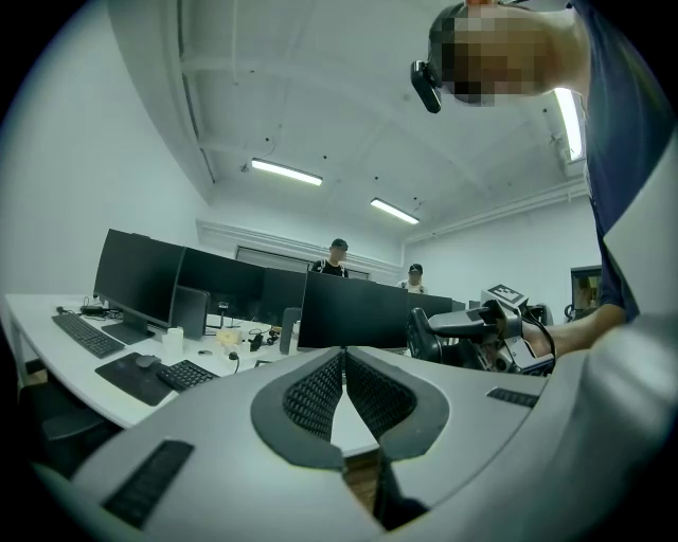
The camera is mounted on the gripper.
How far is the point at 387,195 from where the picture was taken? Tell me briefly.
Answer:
Roughly 10.8ft from the viewpoint.
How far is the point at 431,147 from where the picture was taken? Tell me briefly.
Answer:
Roughly 6.4ft from the viewpoint.
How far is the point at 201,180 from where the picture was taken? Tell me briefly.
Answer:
Roughly 7.6ft from the viewpoint.
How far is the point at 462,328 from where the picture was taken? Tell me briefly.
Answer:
Roughly 0.6ft from the viewpoint.
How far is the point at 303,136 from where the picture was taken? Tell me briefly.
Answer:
Roughly 6.9ft from the viewpoint.
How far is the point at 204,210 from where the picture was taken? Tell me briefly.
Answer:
Roughly 8.9ft from the viewpoint.
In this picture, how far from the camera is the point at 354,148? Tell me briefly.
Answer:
Roughly 7.5ft.
